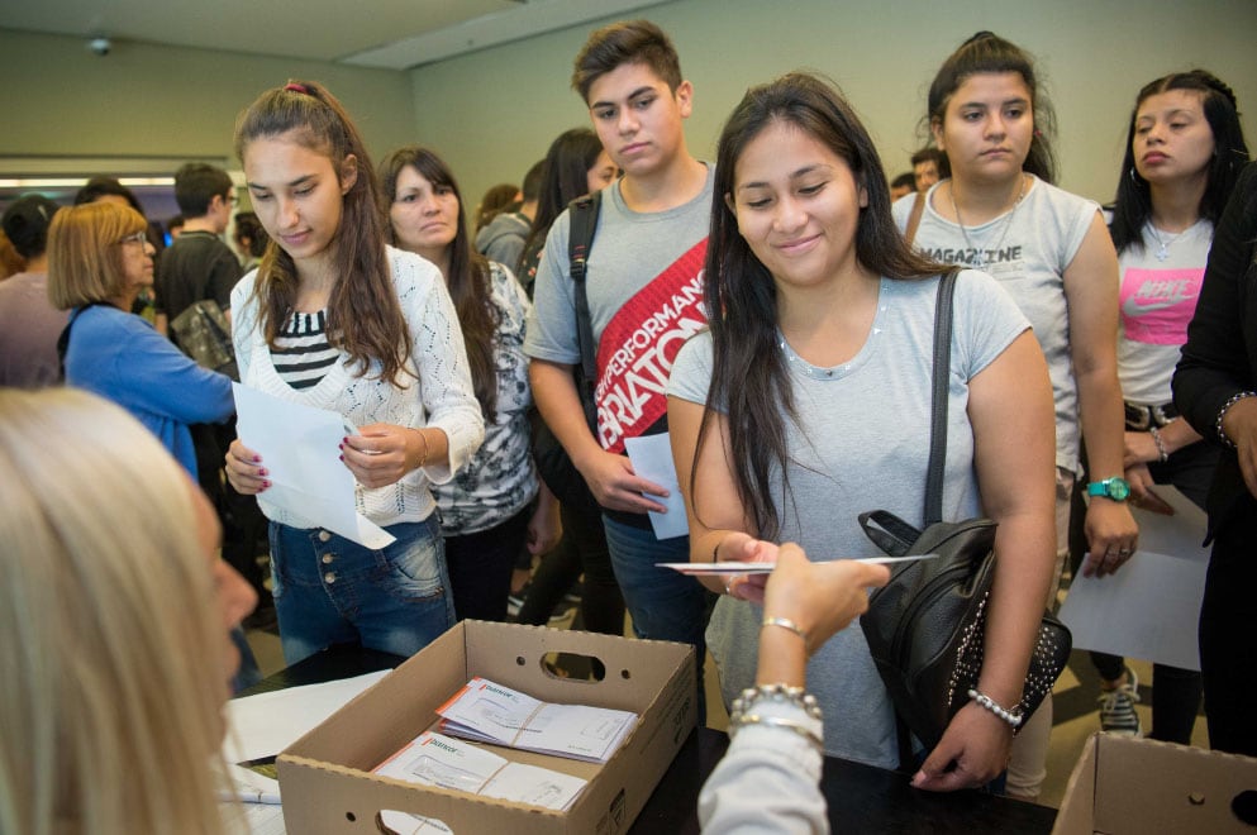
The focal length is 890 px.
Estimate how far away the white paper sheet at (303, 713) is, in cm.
127.3
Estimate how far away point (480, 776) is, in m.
1.087
